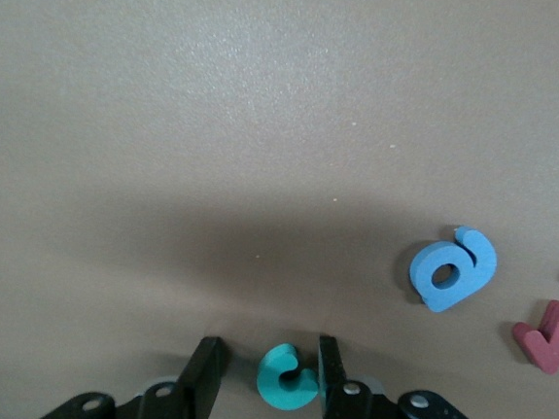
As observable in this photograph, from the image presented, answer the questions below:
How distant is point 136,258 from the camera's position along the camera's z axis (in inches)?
5.89

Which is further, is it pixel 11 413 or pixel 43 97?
pixel 11 413

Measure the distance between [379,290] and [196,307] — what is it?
2.92 inches

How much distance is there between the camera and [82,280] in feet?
0.50

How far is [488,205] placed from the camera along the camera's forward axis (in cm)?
14.5

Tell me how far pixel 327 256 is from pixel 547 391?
0.378ft

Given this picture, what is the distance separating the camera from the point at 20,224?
0.15 meters

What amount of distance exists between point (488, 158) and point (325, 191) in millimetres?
64

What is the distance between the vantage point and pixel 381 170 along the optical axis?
0.470 feet

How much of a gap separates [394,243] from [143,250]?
9.9 centimetres

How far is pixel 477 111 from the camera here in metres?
0.14

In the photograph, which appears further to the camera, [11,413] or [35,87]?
[11,413]

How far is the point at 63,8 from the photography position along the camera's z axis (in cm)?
13.5

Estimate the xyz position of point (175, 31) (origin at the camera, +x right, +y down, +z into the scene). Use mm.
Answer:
(-37, -64, 136)

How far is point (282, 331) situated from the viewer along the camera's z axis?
15.4 cm

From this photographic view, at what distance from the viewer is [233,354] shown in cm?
15.6

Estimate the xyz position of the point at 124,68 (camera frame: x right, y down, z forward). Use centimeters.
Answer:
(-5.6, -5.1, 13.8)

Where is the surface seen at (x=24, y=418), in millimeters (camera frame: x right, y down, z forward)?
(-108, 89, 161)

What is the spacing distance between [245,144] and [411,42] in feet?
0.23
